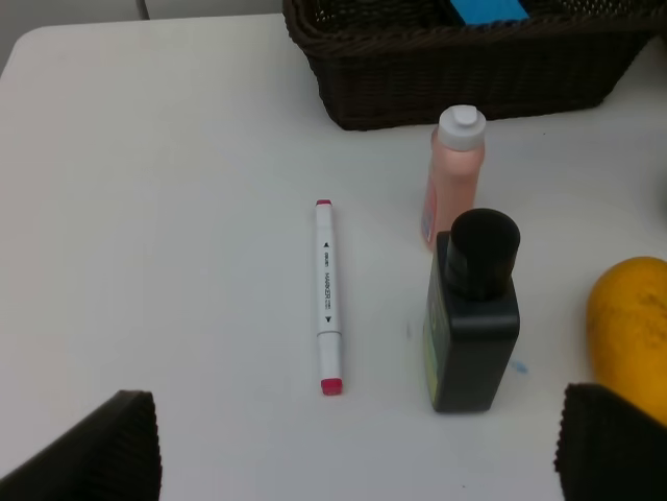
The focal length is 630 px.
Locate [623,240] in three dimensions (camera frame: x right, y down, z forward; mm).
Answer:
(205, -11, 459)

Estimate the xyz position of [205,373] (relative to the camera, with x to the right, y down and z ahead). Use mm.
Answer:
(-84, 74, 400)

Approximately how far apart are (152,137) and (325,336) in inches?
9.79

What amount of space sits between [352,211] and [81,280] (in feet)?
0.656

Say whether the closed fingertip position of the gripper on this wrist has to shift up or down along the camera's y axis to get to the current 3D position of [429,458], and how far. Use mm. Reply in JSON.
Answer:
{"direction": "down", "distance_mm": 87}

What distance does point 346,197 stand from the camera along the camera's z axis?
1.600ft

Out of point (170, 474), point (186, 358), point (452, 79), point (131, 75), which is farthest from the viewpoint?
point (131, 75)

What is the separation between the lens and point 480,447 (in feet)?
1.209

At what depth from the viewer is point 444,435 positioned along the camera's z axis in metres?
0.373

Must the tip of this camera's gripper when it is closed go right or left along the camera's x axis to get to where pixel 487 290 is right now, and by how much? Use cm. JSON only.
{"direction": "right", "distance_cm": 6.6}

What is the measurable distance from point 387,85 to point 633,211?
0.677 ft

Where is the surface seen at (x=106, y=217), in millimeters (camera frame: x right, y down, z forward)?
(-175, -28, 480)

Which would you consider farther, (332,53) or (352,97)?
(352,97)

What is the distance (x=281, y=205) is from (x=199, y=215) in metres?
0.063

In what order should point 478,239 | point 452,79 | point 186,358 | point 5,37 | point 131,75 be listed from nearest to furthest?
point 478,239 → point 186,358 → point 452,79 → point 131,75 → point 5,37

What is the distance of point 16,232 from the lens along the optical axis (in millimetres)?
472

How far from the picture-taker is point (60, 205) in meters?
0.488

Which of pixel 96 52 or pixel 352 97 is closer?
pixel 352 97

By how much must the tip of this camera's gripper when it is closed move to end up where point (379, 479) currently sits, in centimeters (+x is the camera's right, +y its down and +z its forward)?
(2.0, 9.6, 23.5)

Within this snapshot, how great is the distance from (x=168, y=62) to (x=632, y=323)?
0.455m

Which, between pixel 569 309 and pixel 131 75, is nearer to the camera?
pixel 569 309

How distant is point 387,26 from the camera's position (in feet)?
1.990

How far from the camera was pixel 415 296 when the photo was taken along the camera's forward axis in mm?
432

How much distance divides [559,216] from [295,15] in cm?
24.5

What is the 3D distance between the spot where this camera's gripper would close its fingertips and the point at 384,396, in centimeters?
27.2

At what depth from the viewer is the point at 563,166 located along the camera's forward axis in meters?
0.504

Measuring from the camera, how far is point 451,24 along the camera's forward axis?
0.587 metres
